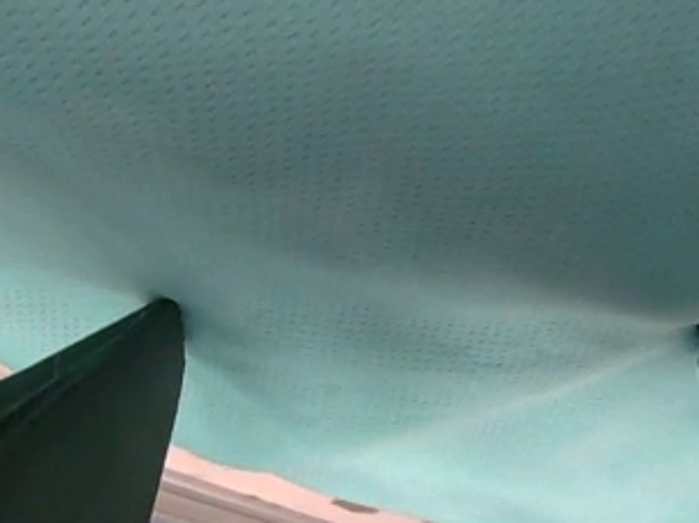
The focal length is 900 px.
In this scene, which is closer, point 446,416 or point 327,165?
point 327,165

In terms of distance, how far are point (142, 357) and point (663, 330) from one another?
3.09 inches

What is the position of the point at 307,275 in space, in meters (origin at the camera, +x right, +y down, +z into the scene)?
(-0.006, 0.002, 0.130)

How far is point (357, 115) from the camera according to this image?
0.101 m

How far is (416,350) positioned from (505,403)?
2.4 cm

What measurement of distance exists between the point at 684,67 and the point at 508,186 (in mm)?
26

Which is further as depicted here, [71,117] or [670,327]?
[670,327]

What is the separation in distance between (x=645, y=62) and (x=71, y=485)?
0.082 metres

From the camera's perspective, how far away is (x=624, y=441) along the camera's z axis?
0.181 meters

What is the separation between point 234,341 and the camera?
155mm

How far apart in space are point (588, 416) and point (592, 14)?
0.104 metres

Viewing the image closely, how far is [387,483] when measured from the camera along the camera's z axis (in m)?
0.210

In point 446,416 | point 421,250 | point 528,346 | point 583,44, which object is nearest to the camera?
point 583,44

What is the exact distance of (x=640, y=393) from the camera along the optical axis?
0.164 m

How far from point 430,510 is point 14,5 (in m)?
0.168

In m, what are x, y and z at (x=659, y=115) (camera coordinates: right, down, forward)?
(0.035, -0.017, 0.099)

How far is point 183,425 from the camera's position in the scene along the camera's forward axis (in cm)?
19.6

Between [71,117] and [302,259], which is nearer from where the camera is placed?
[71,117]

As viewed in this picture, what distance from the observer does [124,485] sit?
0.419 ft

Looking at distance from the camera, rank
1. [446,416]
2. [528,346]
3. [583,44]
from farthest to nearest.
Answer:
1. [446,416]
2. [528,346]
3. [583,44]

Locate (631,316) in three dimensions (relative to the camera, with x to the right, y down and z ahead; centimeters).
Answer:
(4.2, 0.8, 13.2)

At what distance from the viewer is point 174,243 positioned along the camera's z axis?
0.127 meters

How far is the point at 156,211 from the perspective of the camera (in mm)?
120
